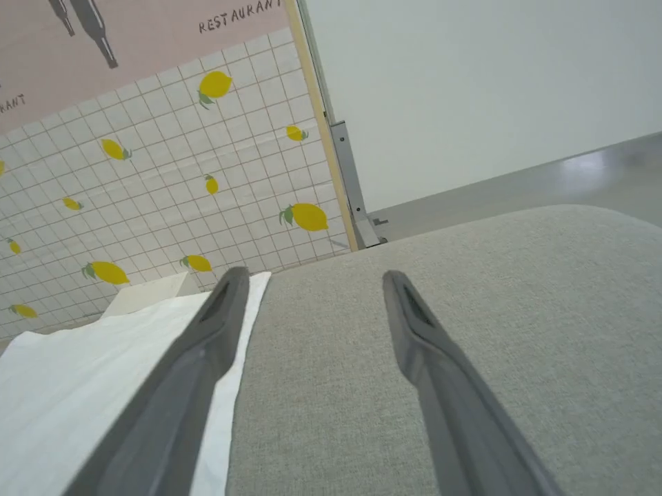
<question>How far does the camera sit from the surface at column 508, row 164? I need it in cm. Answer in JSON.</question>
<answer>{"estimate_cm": 104.5}</answer>
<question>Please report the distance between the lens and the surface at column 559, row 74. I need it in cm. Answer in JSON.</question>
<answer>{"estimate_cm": 92.6}</answer>
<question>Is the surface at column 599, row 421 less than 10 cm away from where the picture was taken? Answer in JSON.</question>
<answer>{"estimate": false}</answer>
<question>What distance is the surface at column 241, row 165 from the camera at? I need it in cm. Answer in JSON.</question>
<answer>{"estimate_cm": 78.2}</answer>
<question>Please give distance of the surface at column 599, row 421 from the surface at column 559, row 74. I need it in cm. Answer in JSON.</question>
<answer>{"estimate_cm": 102.5}</answer>
